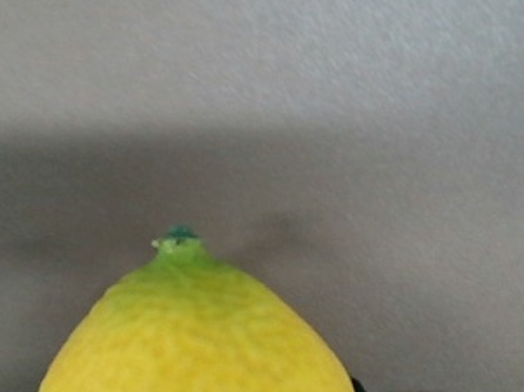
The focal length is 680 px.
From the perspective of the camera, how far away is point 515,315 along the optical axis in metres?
0.15

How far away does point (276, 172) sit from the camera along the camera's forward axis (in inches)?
5.87

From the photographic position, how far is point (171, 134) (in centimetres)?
14.8

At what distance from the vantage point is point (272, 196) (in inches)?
5.90

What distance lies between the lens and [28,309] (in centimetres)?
15.4

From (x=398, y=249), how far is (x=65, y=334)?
0.08 meters

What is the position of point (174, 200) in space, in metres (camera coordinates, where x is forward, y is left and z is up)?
(0.150, 0.019, -0.001)

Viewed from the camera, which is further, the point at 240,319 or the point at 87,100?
the point at 87,100

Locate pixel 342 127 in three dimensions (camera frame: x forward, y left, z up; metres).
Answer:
(0.148, -0.018, 0.015)

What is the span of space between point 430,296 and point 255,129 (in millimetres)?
55

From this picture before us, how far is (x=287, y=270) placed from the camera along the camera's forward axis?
15.2cm

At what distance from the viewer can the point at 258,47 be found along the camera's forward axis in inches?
5.71

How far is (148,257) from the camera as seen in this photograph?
152mm

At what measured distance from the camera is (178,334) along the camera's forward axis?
10.9cm

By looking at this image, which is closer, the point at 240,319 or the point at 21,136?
the point at 240,319

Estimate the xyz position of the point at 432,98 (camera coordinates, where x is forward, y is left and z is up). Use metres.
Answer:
(0.147, -0.037, 0.021)

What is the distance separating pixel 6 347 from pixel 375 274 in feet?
0.28

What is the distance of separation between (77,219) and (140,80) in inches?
1.34

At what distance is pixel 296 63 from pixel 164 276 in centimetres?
5.5
